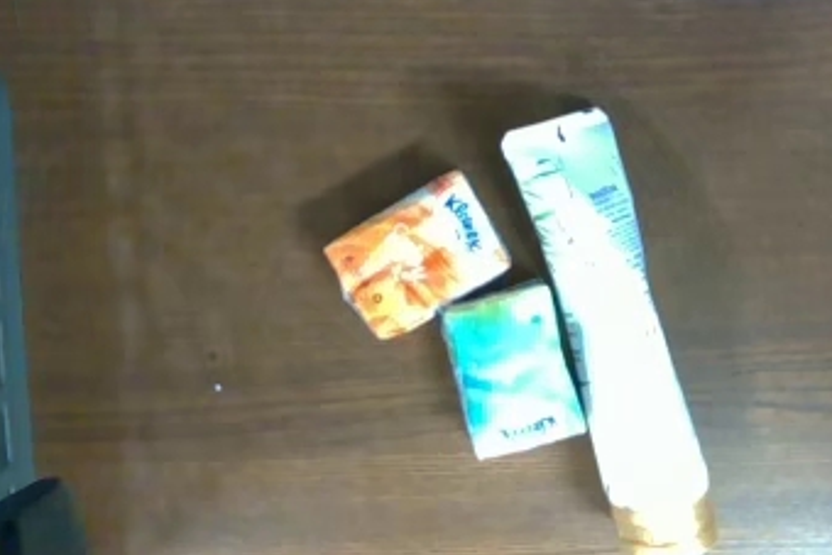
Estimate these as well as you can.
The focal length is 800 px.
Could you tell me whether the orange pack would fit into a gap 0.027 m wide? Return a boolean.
False
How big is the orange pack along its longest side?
0.074 m
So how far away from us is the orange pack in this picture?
0.373 m
